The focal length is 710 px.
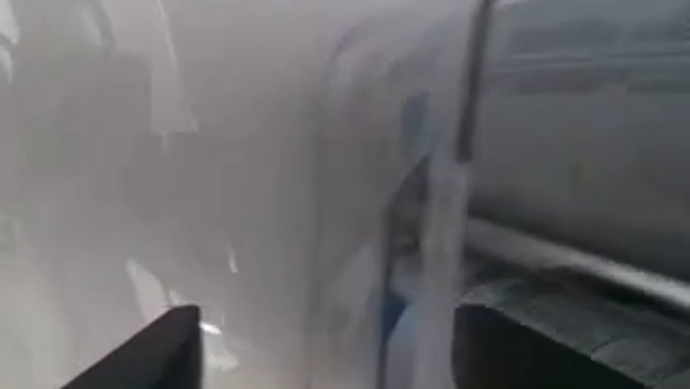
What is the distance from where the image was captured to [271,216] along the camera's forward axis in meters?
0.23

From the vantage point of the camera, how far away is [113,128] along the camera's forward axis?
0.20 m

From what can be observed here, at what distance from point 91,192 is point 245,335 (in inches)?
2.64

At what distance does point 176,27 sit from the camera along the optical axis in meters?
0.21

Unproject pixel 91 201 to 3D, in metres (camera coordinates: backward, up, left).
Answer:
(-0.205, -0.002, 0.076)

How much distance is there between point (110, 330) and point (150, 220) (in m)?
0.04

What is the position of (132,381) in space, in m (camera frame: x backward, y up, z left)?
(-0.075, -0.020, 0.023)

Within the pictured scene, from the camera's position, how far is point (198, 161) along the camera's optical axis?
0.21 metres

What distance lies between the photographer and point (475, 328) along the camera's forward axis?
0.10 m

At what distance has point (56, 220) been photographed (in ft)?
0.66

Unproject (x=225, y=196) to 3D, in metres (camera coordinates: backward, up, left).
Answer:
(-0.219, -0.001, 0.038)

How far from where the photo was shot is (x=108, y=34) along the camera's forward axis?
0.20 m

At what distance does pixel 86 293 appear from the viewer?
208mm

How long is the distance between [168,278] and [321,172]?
0.06 meters

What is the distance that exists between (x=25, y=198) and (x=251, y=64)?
3.09 inches

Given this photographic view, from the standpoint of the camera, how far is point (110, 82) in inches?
7.99
